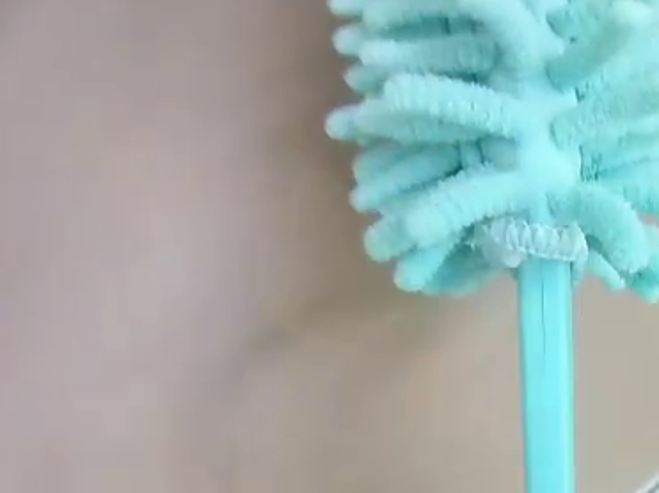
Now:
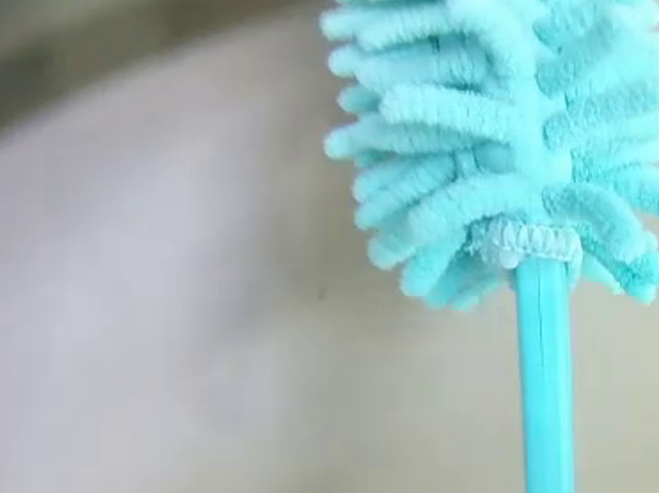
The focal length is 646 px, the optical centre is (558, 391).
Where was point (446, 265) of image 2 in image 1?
moved
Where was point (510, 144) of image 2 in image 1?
moved
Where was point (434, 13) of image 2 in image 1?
moved
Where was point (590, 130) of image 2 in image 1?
moved
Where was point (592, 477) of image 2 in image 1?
out of view
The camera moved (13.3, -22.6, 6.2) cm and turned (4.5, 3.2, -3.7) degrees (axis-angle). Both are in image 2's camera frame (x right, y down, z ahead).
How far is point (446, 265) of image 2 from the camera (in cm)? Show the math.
Same point in image 1: it moved, so can't triangulate
Depth: about 12.0 cm
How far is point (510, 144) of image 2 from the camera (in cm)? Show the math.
Same point in image 1: it moved, so can't triangulate
Depth: about 10.9 cm
